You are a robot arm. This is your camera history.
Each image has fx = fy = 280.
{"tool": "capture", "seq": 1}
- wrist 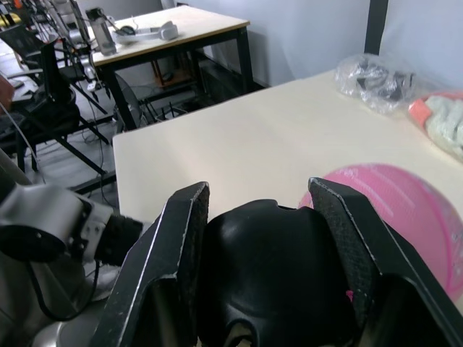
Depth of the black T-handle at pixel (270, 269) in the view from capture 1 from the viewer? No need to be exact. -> approx. 3 inches
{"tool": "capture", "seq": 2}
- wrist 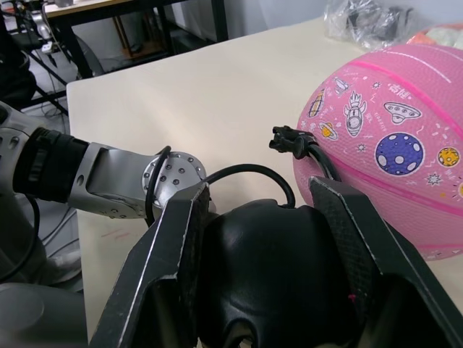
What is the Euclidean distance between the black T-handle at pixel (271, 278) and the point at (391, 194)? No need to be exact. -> approx. 6 inches
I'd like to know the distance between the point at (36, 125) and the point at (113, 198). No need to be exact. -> approx. 3 inches
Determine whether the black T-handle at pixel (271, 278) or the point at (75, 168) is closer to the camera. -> the black T-handle at pixel (271, 278)
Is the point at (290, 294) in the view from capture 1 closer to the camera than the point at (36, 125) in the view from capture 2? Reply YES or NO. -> YES
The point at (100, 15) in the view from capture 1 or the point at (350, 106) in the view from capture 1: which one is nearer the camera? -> the point at (350, 106) in the view from capture 1
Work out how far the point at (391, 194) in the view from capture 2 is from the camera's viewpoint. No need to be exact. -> approx. 7 inches
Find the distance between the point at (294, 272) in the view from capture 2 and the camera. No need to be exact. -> approx. 3 inches
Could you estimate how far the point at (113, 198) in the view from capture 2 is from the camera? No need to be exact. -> approx. 10 inches
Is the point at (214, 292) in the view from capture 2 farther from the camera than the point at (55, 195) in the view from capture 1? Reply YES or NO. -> NO
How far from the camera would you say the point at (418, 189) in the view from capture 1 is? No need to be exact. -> approx. 10 inches
